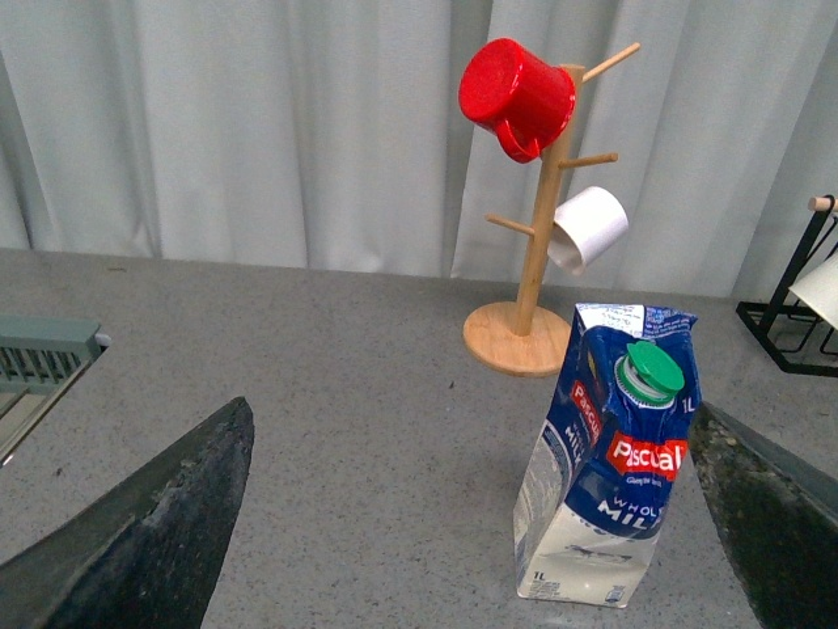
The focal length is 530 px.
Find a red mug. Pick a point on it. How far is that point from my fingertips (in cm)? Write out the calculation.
Where the fingertips would meet: pixel (471, 417), depth ≈ 10.2 cm
Red mug: pixel (513, 92), depth ≈ 39.1 cm
Forward = object depth - fingertip depth = 39.1 - 10.2 = 28.9 cm
Right of the fingertips ≈ 6.1 cm
Down from the fingertips ≈ -19.1 cm
Distance = √(forward² + right² + down²) = √(28.9² + 6.1² + (-19.1)²) = 35.2 cm
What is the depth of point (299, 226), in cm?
69.3
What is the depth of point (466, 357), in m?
0.578
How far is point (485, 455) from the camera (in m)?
0.463
